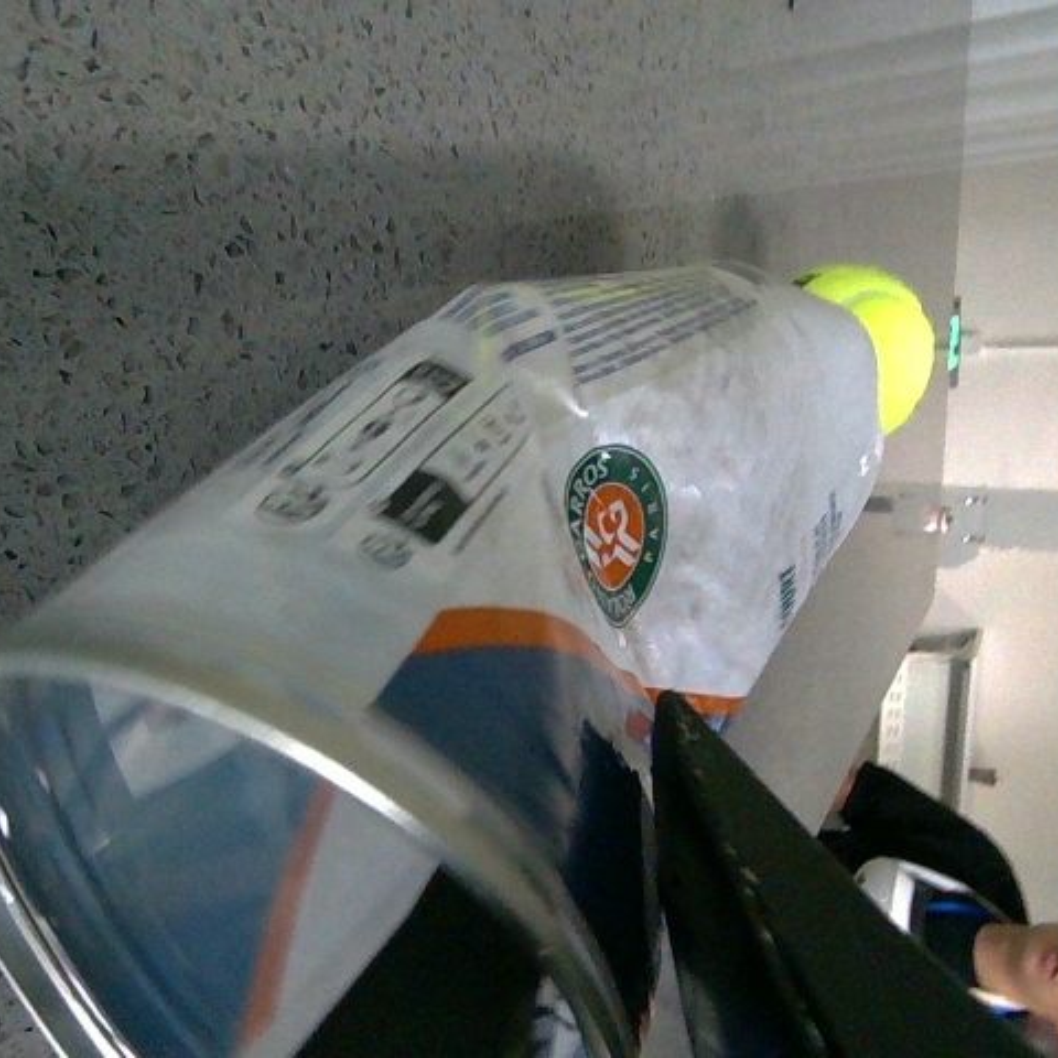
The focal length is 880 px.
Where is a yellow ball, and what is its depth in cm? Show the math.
Pixel: (878, 298)
Opposite edges: (842, 266), (921, 399)
Apparent span = √((921 − 842)² + (399 − 266)²) = 155 px
Physical span ≈ 5.5 cm
Distance from the camera = focal length × physical span ÷ apparent span = 880 × 5.5 ÷ 155 = 31.2 cm
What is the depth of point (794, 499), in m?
0.179
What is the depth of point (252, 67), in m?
0.131
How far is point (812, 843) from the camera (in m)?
0.074
